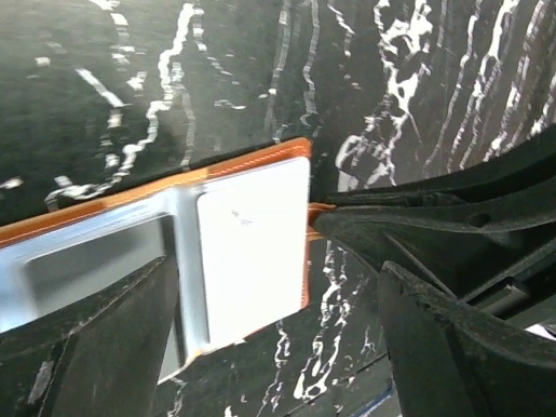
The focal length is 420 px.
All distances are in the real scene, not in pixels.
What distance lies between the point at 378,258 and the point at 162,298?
125mm

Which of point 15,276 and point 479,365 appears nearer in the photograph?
point 479,365

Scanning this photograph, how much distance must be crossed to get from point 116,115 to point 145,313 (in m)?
0.071

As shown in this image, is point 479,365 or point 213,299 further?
point 213,299

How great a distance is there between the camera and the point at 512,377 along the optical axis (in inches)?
2.42

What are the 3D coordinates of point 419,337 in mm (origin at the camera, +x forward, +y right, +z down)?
(102, 34, 31)

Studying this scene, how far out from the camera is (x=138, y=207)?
0.525 feet

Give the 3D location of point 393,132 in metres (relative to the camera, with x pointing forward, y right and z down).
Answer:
(0.257, 0.070, -0.046)

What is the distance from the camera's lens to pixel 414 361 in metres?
0.107

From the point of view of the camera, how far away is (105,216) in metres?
0.154

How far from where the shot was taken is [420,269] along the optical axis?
0.677ft

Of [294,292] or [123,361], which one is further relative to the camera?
[294,292]

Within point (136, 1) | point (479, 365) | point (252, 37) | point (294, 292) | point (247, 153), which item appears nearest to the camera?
point (479, 365)

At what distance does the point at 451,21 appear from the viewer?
0.250 metres

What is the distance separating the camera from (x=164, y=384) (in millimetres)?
216

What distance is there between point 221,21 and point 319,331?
0.707 feet

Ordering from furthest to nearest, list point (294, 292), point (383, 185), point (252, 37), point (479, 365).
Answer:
1. point (383, 185)
2. point (294, 292)
3. point (252, 37)
4. point (479, 365)

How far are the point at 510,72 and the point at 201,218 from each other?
28.3cm

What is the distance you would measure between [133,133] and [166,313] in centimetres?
6.5

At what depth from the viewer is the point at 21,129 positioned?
12.9cm

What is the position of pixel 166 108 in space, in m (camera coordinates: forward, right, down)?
(0.157, -0.041, -0.037)

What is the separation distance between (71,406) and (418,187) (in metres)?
0.180

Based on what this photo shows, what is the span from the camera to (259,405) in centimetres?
28.6
